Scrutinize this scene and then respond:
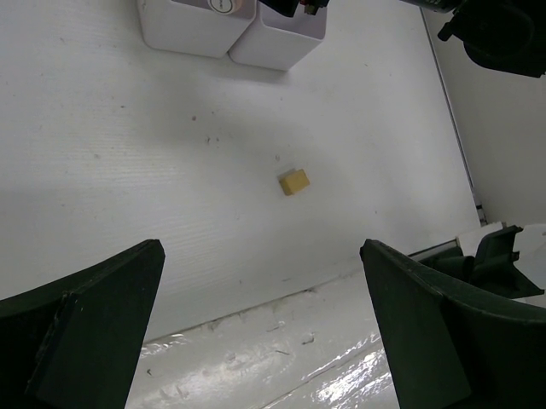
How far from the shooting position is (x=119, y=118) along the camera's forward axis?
0.307 meters

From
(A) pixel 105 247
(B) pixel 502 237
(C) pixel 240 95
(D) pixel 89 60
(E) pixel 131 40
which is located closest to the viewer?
(A) pixel 105 247

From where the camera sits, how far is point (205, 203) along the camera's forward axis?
0.338 m

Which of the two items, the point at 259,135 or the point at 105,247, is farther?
the point at 259,135

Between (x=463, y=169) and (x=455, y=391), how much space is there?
0.695 metres

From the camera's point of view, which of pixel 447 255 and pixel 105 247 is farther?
pixel 447 255

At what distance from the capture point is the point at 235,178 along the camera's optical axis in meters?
0.365

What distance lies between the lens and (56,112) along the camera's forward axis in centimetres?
27.9

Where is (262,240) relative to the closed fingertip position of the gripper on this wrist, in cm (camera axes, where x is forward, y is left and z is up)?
(21.7, 0.8, -1.8)

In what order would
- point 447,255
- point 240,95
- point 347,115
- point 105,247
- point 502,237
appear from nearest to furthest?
point 105,247 < point 240,95 < point 502,237 < point 347,115 < point 447,255

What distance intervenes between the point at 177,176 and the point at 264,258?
0.126 metres

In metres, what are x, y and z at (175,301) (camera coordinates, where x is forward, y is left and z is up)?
(0.302, 0.091, -0.083)

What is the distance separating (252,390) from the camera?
32.4cm

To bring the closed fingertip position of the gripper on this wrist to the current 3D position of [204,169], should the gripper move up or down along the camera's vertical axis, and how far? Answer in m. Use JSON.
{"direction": "up", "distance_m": 0.057}

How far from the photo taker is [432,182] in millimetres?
591

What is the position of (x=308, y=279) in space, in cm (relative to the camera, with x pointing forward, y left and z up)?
(39.2, -3.9, -8.2)

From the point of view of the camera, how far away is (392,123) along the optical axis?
1.824 ft

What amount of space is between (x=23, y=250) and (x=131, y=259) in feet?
0.624

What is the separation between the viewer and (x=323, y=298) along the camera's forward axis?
0.397m

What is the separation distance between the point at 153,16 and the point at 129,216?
186 millimetres

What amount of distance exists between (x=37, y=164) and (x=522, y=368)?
1.043 ft

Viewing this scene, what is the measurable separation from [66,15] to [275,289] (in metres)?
0.330

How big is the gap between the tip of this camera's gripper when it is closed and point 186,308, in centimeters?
19.0

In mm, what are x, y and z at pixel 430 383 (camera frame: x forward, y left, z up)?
(87, -41, -46)

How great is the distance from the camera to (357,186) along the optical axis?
475 millimetres

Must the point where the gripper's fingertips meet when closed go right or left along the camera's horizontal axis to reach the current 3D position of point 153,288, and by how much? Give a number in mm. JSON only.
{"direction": "left", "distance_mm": 45}

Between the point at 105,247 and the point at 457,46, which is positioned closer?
the point at 105,247
